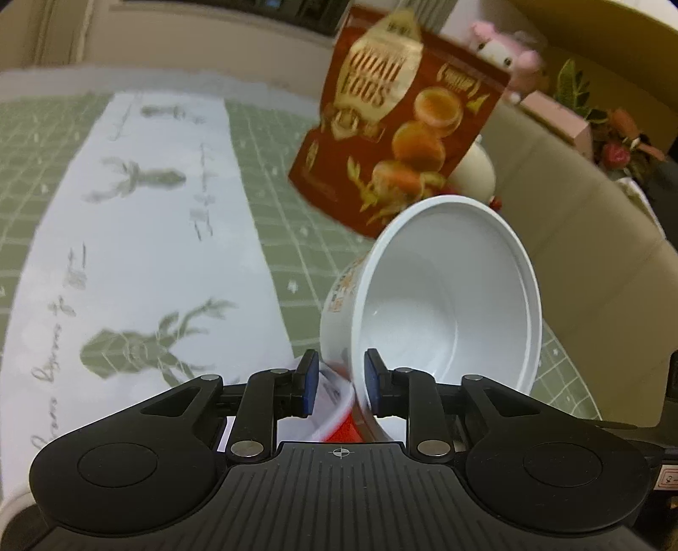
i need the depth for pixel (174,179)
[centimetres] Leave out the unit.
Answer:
40.8
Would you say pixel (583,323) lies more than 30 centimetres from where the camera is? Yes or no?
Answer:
Yes.
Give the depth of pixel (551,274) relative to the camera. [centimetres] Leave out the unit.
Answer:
56.2
